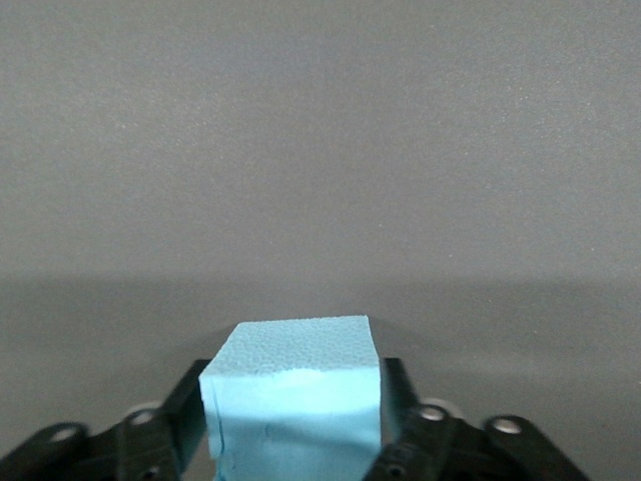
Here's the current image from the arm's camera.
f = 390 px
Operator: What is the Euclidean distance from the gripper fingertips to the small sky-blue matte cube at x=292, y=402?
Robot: Close to 4 cm.
